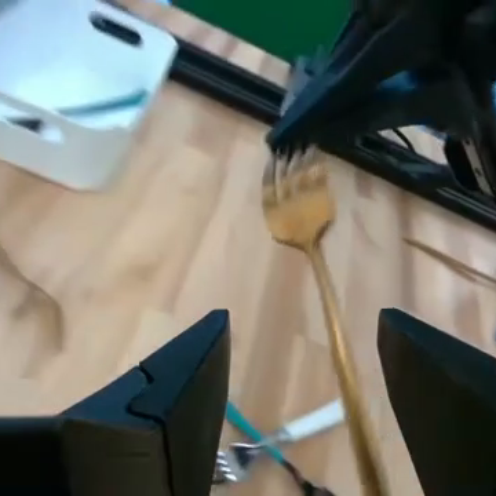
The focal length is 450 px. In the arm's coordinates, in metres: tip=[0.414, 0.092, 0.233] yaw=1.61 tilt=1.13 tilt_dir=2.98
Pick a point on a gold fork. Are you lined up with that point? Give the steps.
Gold fork: pixel (298, 201)
Where the gripper would land if lowered vertically: below the picture
Error right in the picture ≈ 0.009 m
Error up in the picture ≈ 0.067 m
Picture right, in the arm's axes = (cos(yaw), sin(yaw)) = (cos(1.61), sin(1.61)) = (-0.039, 0.999)
Picture up, in the arm's axes = (-sin(yaw), cos(yaw)) = (-0.999, -0.039)
Move = error right × picture right + error up × picture up = 0.009 × (-0.039, 0.999) + 0.067 × (-0.999, -0.039) = (-0.067, 0.006) m
New position = tip + move = (0.414, 0.092) + (-0.067, 0.006) = (0.347, 0.098) m
Length of the move = √((-0.067)² + 0.006²) = 0.067 m
Lined up (within 0.02 m)? 0.067 ≥ 0.02, so no
